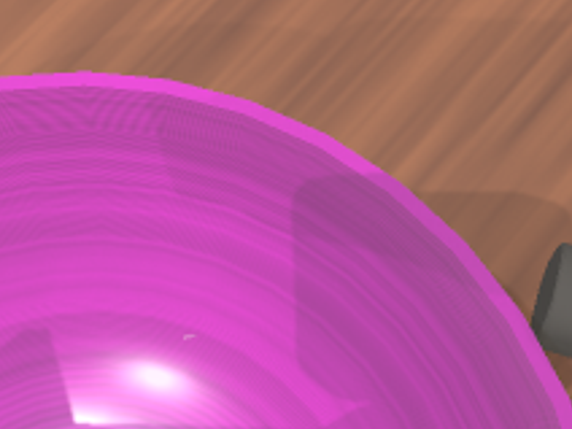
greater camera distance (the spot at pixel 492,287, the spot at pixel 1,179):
the spot at pixel 1,179
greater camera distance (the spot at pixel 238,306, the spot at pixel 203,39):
the spot at pixel 203,39
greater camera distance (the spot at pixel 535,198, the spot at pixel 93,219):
the spot at pixel 535,198
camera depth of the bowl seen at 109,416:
27 cm
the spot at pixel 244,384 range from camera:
27 cm
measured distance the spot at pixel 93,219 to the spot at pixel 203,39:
7 cm
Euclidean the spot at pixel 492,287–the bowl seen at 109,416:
10 cm
